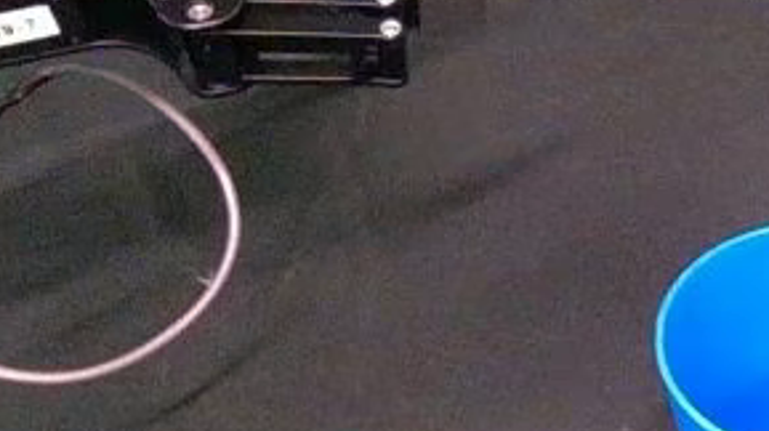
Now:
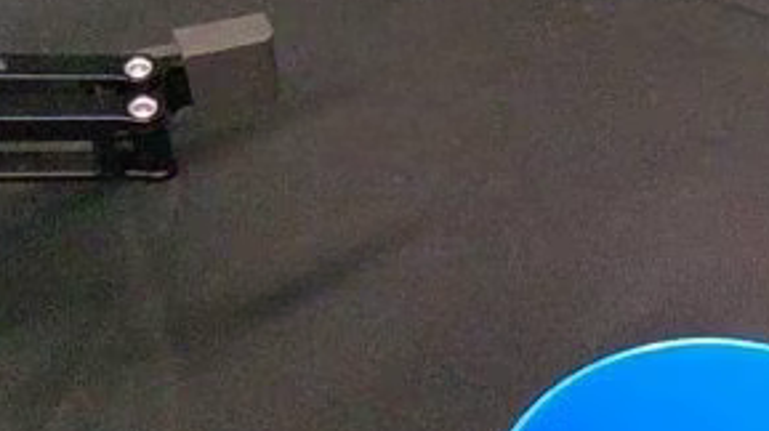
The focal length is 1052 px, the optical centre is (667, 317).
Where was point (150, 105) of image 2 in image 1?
[395, 26]
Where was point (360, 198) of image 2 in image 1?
[522, 113]
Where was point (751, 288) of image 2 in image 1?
out of view
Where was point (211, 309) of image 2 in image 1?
[402, 201]
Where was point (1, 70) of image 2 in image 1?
out of view
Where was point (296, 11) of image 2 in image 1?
out of view
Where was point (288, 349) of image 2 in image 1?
[467, 235]
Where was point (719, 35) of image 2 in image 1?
out of view
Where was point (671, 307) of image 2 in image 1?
out of view
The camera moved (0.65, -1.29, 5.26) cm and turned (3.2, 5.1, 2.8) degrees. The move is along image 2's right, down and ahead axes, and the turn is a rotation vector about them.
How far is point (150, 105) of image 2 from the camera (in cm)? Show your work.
Same point in image 1: (395, 26)
Lens distortion: small
With the camera's turn undone = (395, 26) rotated by (-3.2, -5.1, -2.8) degrees = (284, 97)
Parallax in x = 284 - 150 = 134 px
Pixels from centre = 284 - 667 = -383 px
Depth = (focal length · move right - pixels from centre · move ahead) / parallax = (1052 · 0.65 - (-383) · 5.26) / 134 = (683.8 - (-2014.58)) / 134 = 2698.38 / 134 = 20.1 cm
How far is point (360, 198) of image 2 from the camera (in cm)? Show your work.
Same point in image 1: (522, 113)
Lens distortion: small
With the camera's turn undone = (522, 113) rotated by (-3.2, -5.1, -2.8) degrees = (418, 180)
Parallax in x = 418 - 360 = 58 px
Pixels from centre = 418 - 667 = -249 px
Depth = (focal length · move right - pixels from centre · move ahead) / parallax = (1052 · 0.65 - (-249) · 5.26) / 58 = (683.8 - (-1309.74)) / 58 = 1993.54 / 58 = 34.4 cm
